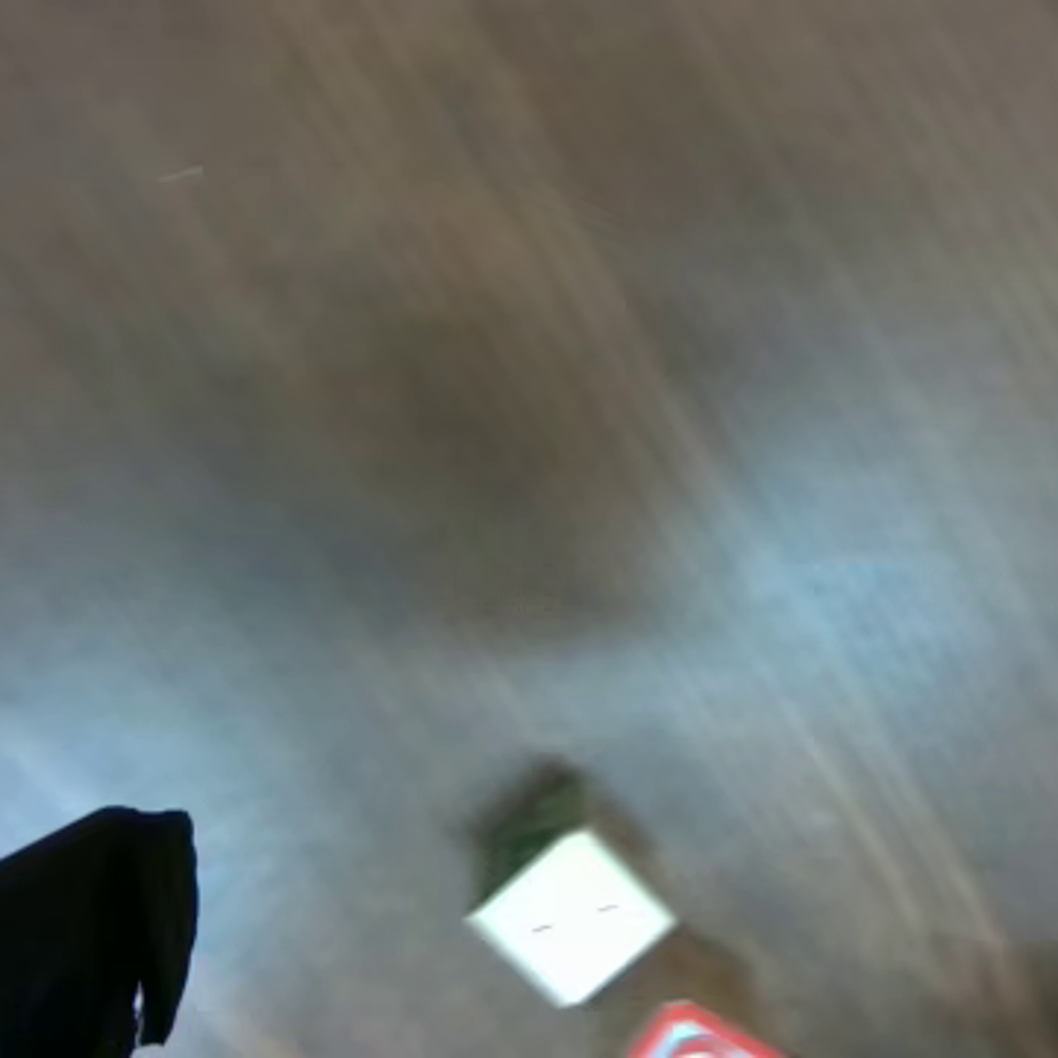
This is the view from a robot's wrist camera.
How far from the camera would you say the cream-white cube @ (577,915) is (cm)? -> Estimated at 19.8 cm.
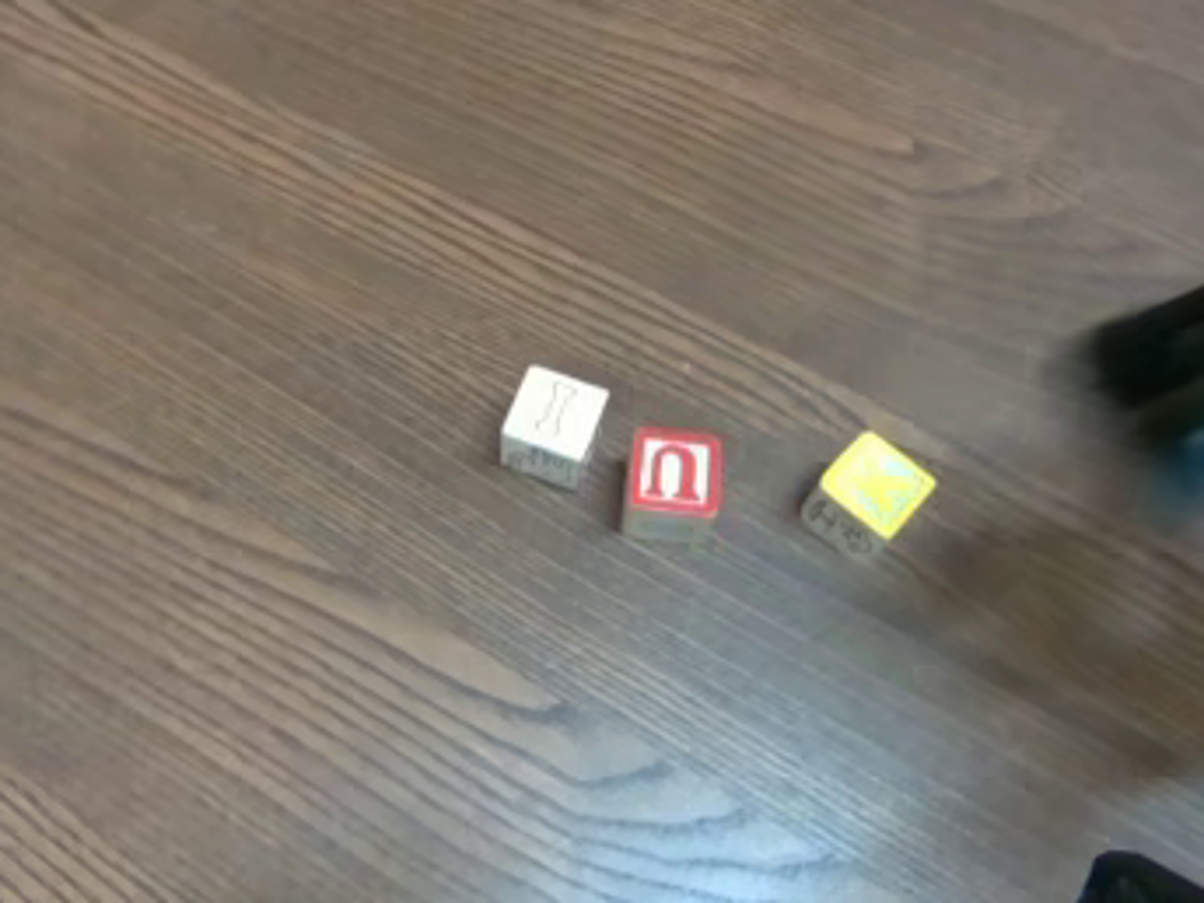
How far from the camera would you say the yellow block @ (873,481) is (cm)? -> Estimated at 38.6 cm.
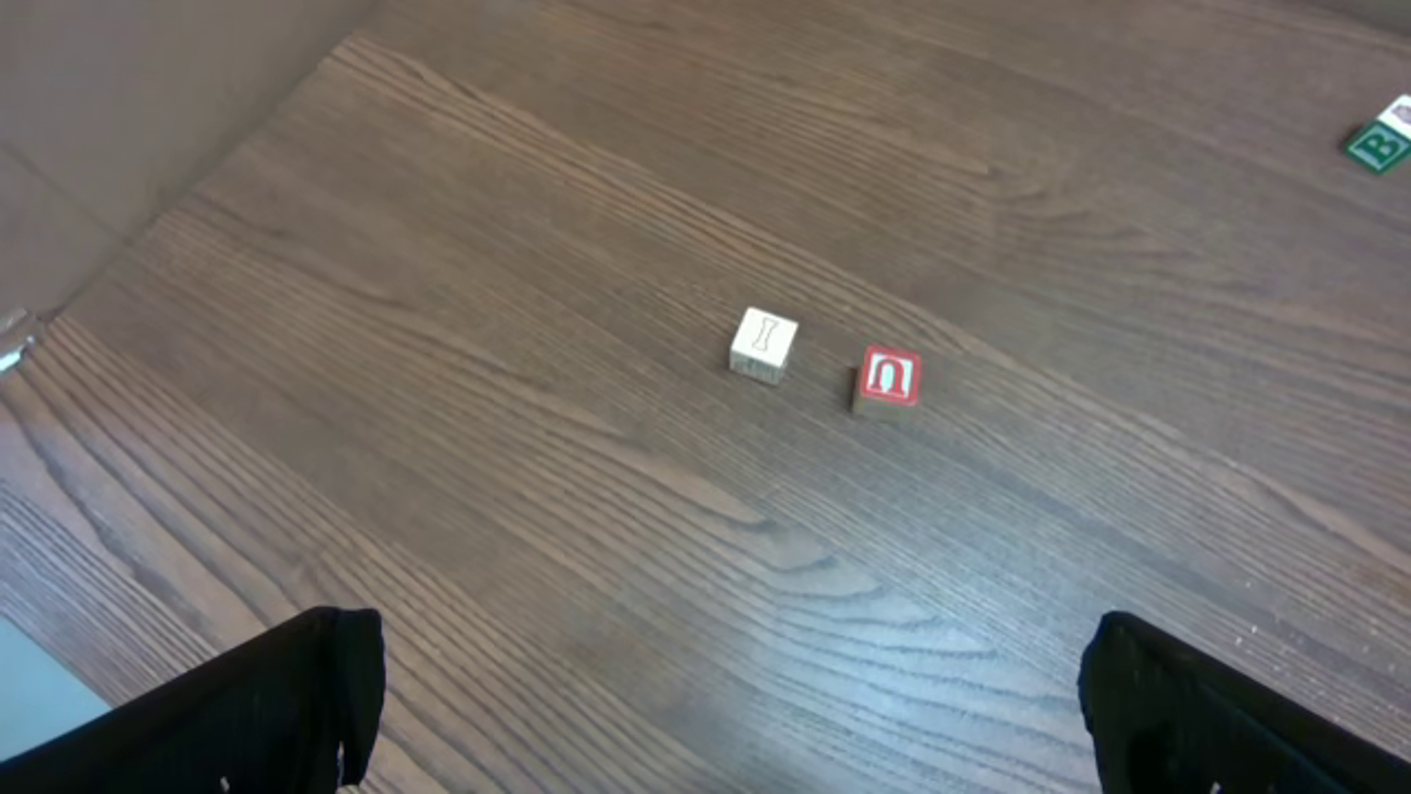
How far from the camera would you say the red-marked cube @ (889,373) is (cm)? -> Estimated at 38.9 cm.
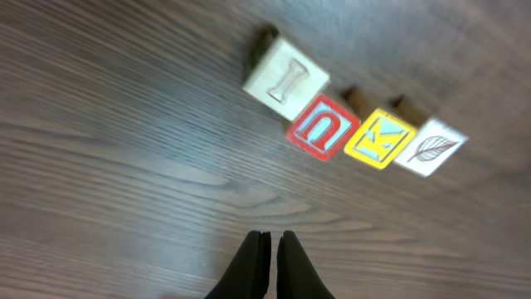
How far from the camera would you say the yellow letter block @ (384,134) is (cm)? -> Estimated at 14.1 cm.
